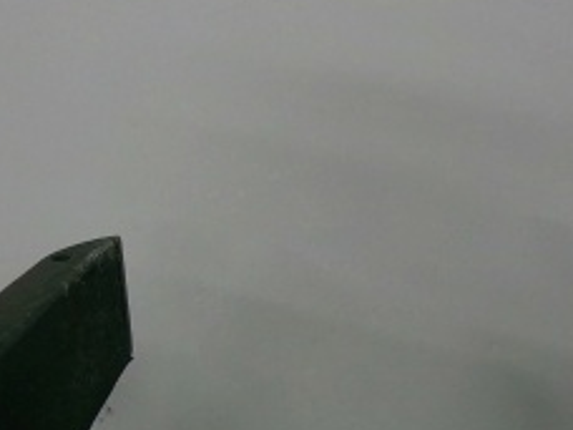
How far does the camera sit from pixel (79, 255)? ~83 millimeters
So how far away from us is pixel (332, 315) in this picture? ~121 millimeters
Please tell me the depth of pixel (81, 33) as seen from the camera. ~169 millimeters
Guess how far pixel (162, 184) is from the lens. ~141 millimeters
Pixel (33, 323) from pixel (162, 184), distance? ~77 millimeters
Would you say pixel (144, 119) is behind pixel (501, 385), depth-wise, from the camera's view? yes
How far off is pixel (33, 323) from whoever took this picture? ~67 millimeters
